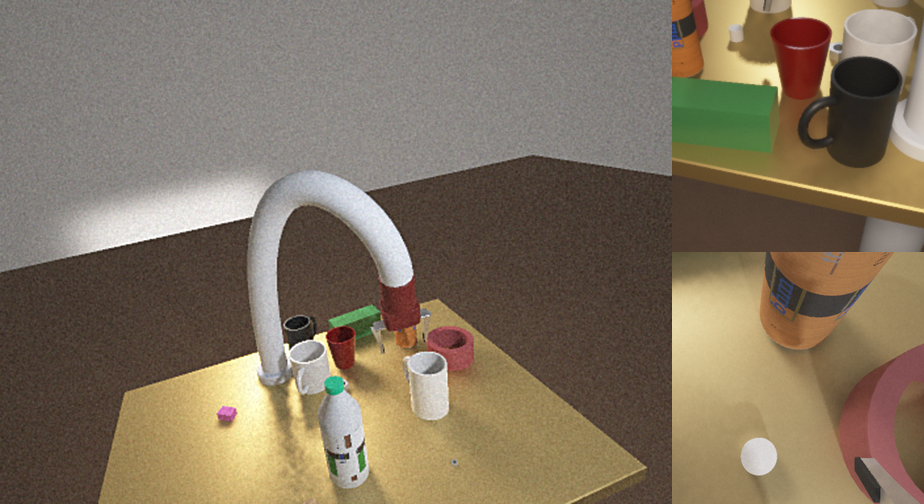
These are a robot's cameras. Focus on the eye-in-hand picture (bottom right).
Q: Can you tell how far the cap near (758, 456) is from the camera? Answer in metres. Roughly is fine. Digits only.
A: 0.18
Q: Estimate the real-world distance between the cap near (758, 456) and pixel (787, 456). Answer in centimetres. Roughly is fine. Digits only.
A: 3
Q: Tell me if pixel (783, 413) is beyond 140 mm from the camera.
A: yes
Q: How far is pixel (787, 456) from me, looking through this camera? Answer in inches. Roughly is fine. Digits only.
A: 8
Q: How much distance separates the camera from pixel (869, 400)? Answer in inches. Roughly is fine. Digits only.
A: 7
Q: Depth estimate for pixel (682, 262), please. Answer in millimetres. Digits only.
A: 214
